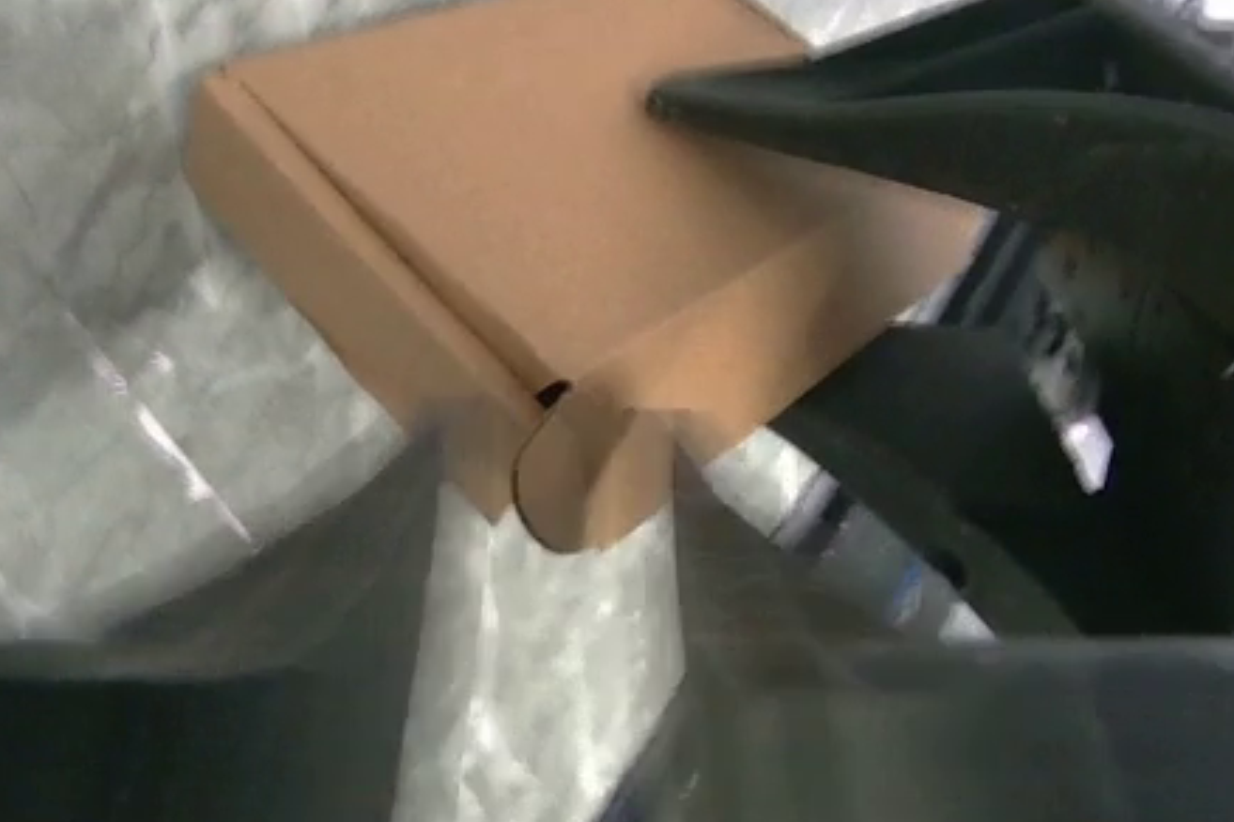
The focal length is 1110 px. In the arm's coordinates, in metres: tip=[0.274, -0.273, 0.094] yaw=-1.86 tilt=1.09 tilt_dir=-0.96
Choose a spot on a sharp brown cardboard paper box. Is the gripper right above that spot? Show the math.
Sharp brown cardboard paper box: pixel (460, 190)
Where the gripper would land: (548, 427)
Gap right in the image ≈ 0.011 m (measured parallel to the ground, though from here the point appears left of the landing spot)
Gap up in the image ≈ 0.031 m
Image right, in the arm's axes = (cos(yaw), sin(yaw)) = (cos(-1.86), sin(-1.86)) = (-0.285, -0.958)
Image up, in the arm's axes = (-sin(yaw), cos(yaw)) = (0.958, -0.285)
Move = gap right · image right + gap up · image up = 0.011 · (-0.285, -0.958) + 0.031 · (0.958, -0.285) = (0.027, -0.019) m
New position = tip + move = (0.274, -0.273) + (0.027, -0.019) = (0.301, -0.292) m
Distance to move = √(0.027² + (-0.019)²) = 0.033 m
Lined up (within 0.02 m)? 0.033 ≥ 0.02, so no
